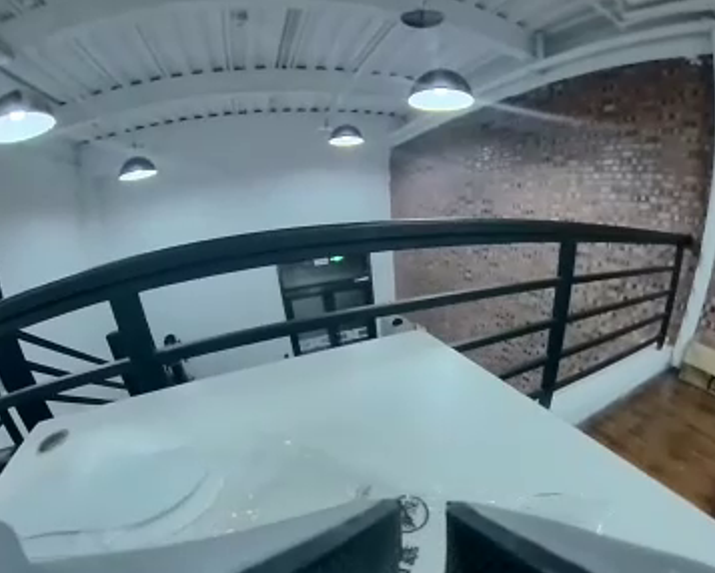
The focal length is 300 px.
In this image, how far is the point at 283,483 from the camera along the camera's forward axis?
0.868 feet

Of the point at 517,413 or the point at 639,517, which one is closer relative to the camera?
the point at 639,517

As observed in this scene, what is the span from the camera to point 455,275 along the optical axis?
4355 mm

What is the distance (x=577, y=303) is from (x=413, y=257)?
343.3cm

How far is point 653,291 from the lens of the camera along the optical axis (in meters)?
1.678

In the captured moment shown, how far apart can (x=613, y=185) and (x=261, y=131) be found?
509.0cm

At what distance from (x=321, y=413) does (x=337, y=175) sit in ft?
18.883

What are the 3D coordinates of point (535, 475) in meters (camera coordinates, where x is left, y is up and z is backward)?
(-0.166, -0.177, -0.217)

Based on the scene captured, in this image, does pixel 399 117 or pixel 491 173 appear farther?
pixel 399 117

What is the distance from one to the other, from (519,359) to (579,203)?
1912 millimetres

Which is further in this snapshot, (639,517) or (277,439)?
(277,439)

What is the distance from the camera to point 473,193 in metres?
3.779

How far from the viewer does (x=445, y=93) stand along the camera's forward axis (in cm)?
203.4

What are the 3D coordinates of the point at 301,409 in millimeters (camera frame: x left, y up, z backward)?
(80, -163, -391)

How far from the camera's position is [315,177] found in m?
5.559

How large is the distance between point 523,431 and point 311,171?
577.4 cm

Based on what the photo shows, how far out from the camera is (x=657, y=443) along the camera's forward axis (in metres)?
0.905

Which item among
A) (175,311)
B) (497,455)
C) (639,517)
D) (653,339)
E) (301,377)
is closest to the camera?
(639,517)

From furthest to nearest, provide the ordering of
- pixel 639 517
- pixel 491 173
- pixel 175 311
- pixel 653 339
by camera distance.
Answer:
pixel 175 311 → pixel 491 173 → pixel 653 339 → pixel 639 517

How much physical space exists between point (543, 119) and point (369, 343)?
3.247 meters

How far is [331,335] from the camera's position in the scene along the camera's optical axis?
20.757 feet

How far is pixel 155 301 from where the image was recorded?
4.965 meters

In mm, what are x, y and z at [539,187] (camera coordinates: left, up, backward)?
(-1792, 1096, -2745)
